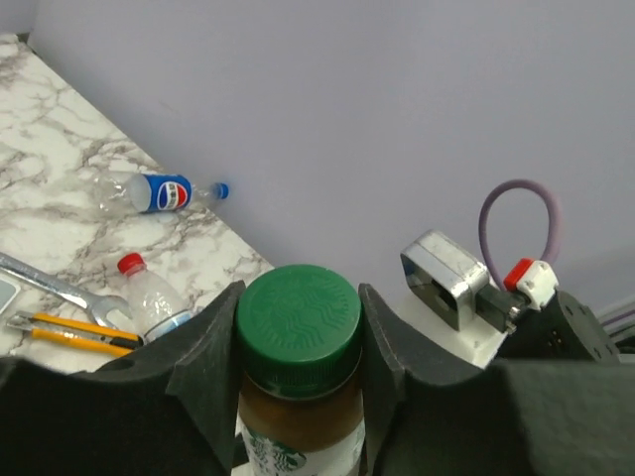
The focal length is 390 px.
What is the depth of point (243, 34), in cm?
58.1
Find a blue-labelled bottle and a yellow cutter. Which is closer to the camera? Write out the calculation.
Blue-labelled bottle: at (122, 193), depth ≈ 60.4 cm
Yellow cutter: at (69, 332), depth ≈ 43.5 cm
Compare the depths: 43.5 < 60.4
Closer: yellow cutter
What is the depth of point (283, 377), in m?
0.107
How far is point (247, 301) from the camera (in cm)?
12.0
